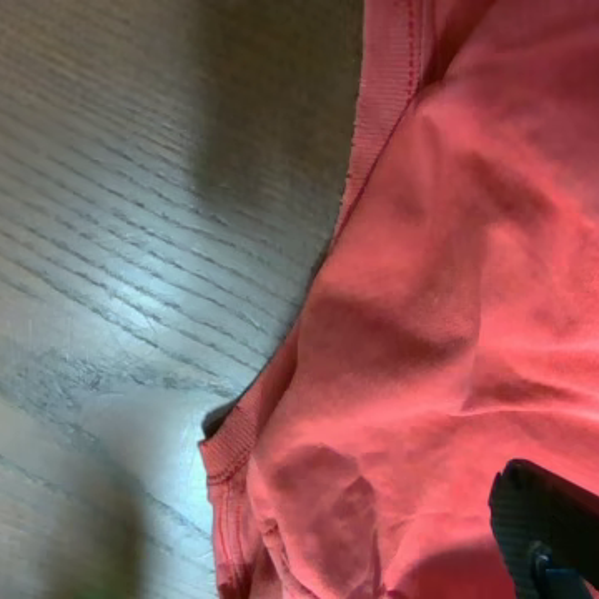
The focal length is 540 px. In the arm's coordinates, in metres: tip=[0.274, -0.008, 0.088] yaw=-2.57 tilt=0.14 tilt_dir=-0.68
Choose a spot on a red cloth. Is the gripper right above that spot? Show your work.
Red cloth: pixel (529, 326)
Going straight down, the gripper lands at: (246, 305)
Gap right in the picture ≈ 0.091 m
Gap up in the picture ≈ 0.001 m
Picture right, in the arm's axes = (cos(yaw), sin(yaw)) = (cos(-2.57), sin(-2.57)) = (-0.841, -0.541)
Picture up, in the arm's axes = (-sin(yaw), cos(yaw)) = (0.541, -0.841)
Move = gap right × picture right + gap up × picture up = 0.091 × (-0.841, -0.541) + 0.001 × (0.541, -0.841) = (-0.076, -0.050) m
New position = tip + move = (0.274, -0.008) + (-0.076, -0.050) = (0.198, -0.058) m
Length of the move = √((-0.076)² + (-0.050)²) = 0.091 m
Lined up (within 0.02 m)? 0.091 ≥ 0.02, so no
